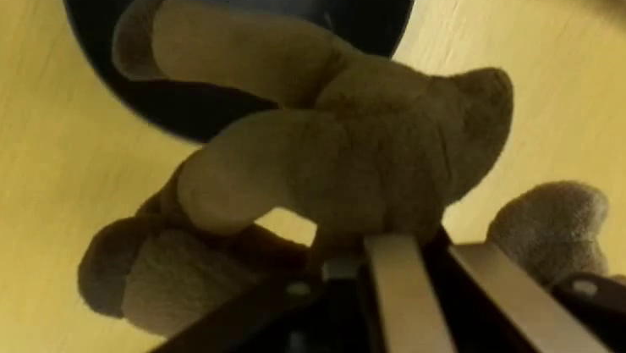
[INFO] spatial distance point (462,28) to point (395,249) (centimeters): 30.3
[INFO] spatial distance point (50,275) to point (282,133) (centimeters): 29.4
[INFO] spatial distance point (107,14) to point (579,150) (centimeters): 34.4
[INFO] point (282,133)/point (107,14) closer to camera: point (282,133)
